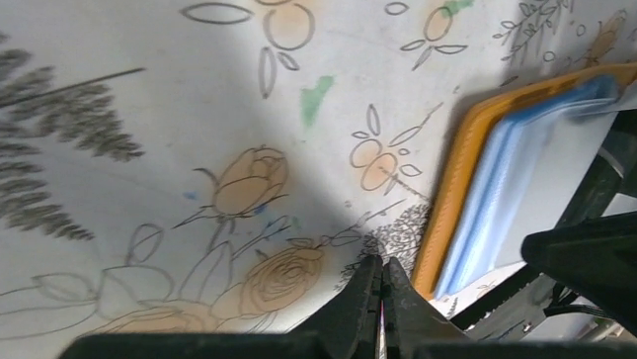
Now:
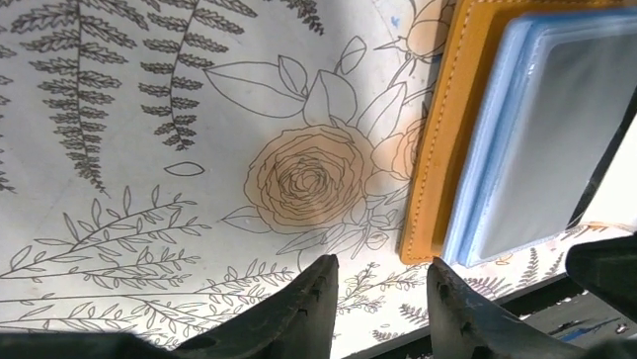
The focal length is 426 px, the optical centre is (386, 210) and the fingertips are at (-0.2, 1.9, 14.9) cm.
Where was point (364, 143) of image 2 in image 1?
[197, 307]
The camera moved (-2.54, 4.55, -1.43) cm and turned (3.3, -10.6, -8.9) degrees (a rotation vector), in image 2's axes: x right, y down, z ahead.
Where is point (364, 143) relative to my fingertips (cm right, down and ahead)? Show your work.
Match in image 1: (197, 307)
Lens distortion: small
Corrected for the turn = (197, 307) rotated by (-3.3, 10.6, 8.9) degrees = (270, 303)
Disparity in y = 303 − 143 = 160 px
Pixels from centre = 303 − 210 = 93 px
Depth = (focal length × move down − pixels from centre × move ahead) ÷ disparity = (426 × 4.55 − 93 × (-1.43)) ÷ 160 = (1938.3 − (-132.99)) ÷ 160 = 2071.29 ÷ 160 = 12.9 cm
Right of the camera = (x − centre x) × depth ÷ focal length = (364 − 386) × 12.9 ÷ 426 = -0.7 cm
Down from the camera = (y − centre y) × depth ÷ focal length = (143 − 210) × 12.9 ÷ 426 = -2.0 cm
Offset = (right, down, depth) − fingertips = (-0.7, -2.0, 12.9) − (-0.2, 1.9, 14.9) = (-0.5, -3.9, -2.0) cm
Between the fingers? no
